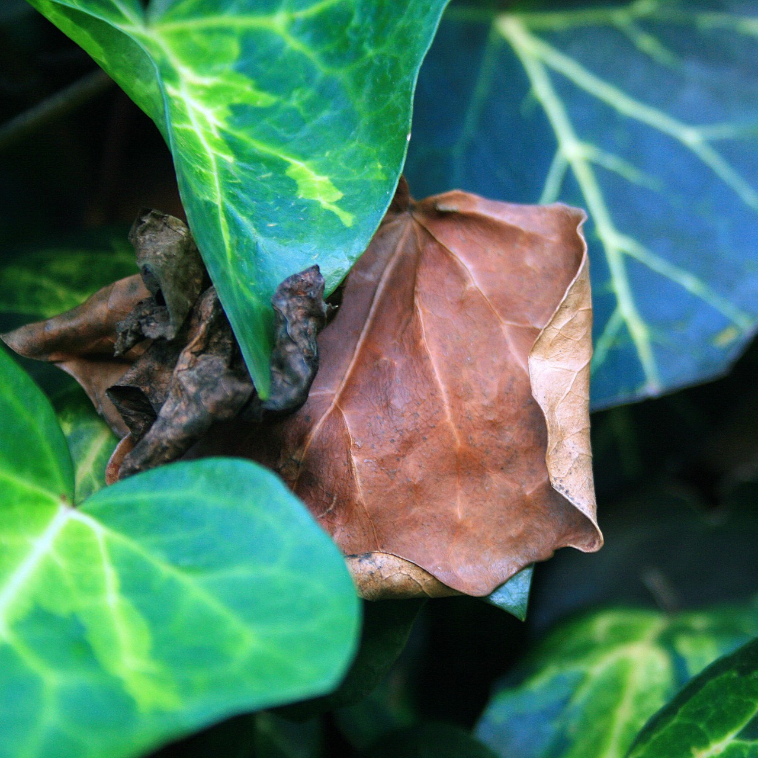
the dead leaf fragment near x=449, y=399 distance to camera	17 cm.
